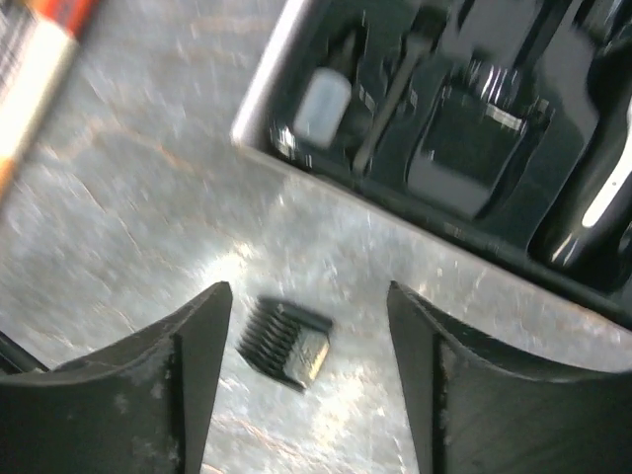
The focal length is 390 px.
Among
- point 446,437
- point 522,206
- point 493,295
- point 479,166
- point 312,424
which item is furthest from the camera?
point 312,424

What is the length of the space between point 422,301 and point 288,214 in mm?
138

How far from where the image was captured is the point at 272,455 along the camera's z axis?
0.849ft

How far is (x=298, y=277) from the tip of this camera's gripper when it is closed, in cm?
10.0

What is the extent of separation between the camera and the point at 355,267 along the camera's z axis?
0.796 ft

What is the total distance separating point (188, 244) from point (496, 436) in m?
0.23

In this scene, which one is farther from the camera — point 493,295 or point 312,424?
point 312,424

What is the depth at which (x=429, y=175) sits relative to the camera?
19.5cm

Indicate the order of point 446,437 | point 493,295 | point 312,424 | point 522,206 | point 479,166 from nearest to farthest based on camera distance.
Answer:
1. point 446,437
2. point 522,206
3. point 479,166
4. point 493,295
5. point 312,424

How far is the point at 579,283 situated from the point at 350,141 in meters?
0.12

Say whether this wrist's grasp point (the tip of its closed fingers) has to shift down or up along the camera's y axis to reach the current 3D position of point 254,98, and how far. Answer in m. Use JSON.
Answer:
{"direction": "up", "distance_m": 0.087}

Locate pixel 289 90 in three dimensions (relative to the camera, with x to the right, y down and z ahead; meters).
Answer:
(-0.012, -0.072, 0.189)

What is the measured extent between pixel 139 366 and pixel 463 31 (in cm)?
19.0

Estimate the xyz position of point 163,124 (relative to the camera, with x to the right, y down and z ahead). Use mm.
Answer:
(-100, -75, 255)

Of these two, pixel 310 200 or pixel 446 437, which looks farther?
pixel 310 200

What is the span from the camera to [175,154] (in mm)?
255

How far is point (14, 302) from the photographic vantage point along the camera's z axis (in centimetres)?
28.0

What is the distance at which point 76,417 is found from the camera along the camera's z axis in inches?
2.10

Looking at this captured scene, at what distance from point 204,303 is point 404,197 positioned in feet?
0.35

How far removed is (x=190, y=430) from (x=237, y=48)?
224 millimetres

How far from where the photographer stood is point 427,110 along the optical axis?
181 mm

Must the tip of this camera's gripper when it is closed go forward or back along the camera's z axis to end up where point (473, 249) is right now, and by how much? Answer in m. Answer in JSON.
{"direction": "forward", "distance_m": 0.032}

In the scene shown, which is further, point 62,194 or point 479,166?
point 62,194

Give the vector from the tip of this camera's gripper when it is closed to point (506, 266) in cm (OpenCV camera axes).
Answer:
(9.2, -0.8, 3.1)

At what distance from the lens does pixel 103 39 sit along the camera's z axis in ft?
0.84

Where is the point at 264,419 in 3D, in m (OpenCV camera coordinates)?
(-0.034, 0.122, 0.258)

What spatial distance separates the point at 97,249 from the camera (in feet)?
0.88
